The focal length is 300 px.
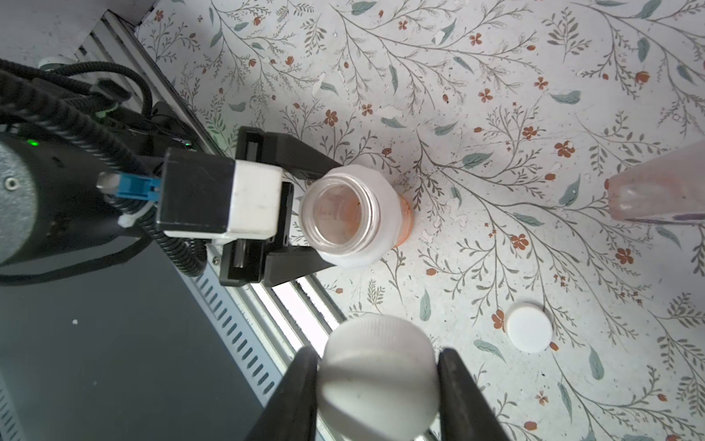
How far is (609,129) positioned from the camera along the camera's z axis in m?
0.261

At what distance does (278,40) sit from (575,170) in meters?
0.383

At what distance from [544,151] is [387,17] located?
232 millimetres

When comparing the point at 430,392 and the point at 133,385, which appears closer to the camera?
the point at 430,392

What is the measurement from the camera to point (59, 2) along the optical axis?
1.535 ft

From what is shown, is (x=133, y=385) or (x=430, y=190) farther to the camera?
(x=133, y=385)

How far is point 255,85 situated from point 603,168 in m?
0.411

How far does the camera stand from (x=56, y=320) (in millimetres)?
488

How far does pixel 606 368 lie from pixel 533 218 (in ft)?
0.442

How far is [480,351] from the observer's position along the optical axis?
0.957 ft

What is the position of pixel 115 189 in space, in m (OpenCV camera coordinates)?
(-0.096, -0.013, 0.131)

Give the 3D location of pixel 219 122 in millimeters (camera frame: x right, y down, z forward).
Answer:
(-179, -126, 416)

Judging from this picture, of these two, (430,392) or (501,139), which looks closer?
(430,392)

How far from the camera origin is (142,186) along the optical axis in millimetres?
131

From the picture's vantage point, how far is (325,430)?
1.113 ft

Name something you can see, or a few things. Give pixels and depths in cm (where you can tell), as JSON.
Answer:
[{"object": "gripped cap", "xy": [378, 380], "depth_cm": 8.4}, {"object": "loose cap", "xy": [529, 326], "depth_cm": 26.8}, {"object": "table covering", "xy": [557, 51], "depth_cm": 27.8}, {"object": "orange-label bottle", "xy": [346, 212]}]

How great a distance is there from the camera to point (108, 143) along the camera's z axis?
0.136m

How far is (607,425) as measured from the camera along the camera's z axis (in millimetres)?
254
